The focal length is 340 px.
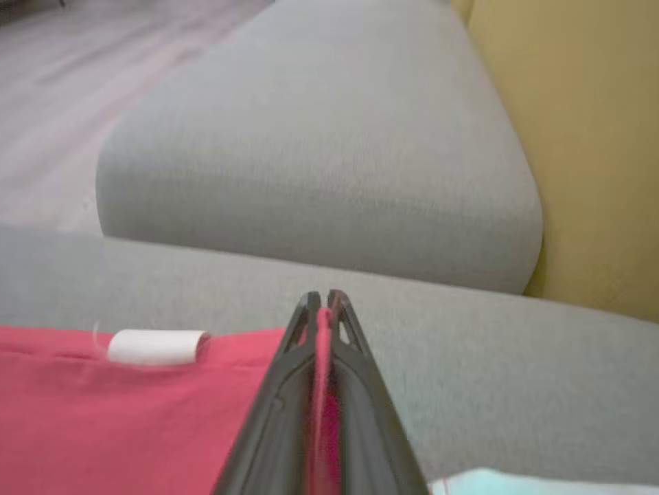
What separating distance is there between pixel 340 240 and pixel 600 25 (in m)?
0.40

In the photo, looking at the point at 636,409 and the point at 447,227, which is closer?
the point at 636,409

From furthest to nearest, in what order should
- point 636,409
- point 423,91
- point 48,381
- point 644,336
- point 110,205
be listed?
point 423,91, point 110,205, point 644,336, point 636,409, point 48,381

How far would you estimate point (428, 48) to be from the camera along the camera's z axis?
67.3cm

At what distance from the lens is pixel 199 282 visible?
0.22 metres

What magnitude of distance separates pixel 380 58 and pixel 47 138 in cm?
104.9

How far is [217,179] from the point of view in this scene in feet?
1.23

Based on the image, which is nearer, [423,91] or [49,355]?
[49,355]

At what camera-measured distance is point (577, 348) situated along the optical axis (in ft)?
0.72

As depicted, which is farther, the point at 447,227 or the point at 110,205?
the point at 110,205

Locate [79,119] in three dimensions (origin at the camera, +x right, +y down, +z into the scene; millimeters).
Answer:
(-825, -422, 1110)

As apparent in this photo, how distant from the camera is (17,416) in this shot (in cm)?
12.9

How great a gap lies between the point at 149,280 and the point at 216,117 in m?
0.27

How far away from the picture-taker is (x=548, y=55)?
520mm

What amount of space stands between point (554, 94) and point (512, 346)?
0.43 m

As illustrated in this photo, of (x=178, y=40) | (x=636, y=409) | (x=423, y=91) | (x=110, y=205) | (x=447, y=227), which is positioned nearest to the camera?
(x=636, y=409)

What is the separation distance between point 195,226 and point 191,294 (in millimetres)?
197

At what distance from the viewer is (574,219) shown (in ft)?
1.24

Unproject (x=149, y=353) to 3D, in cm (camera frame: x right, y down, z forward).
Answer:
(-8.6, 5.0, 15.5)

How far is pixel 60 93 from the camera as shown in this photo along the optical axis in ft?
4.08

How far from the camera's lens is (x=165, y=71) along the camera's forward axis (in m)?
1.45

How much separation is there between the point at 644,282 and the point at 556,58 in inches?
13.82

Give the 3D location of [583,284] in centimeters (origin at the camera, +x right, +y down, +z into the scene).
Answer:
(27.1, 3.9, 36.1)
